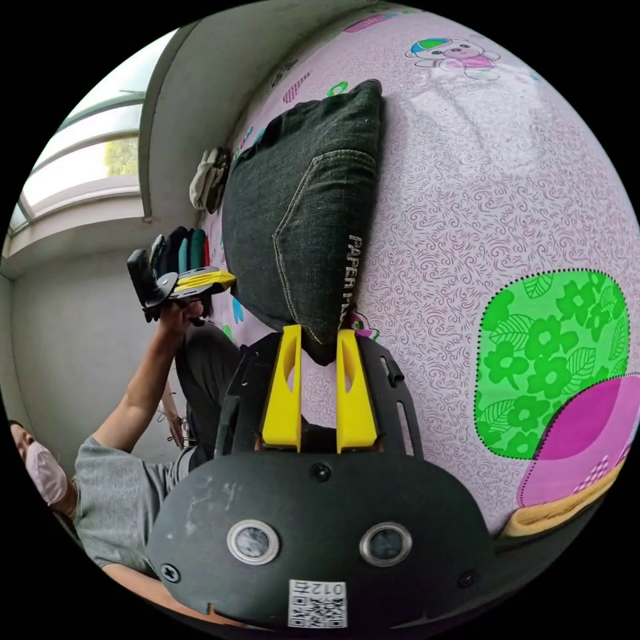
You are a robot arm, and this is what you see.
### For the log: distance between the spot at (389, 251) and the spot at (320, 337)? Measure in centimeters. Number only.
9.0

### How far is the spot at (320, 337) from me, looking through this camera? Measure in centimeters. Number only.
14.6

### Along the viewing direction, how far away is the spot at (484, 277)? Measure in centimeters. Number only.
8.8

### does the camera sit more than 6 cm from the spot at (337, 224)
Yes.

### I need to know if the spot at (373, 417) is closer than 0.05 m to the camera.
No.

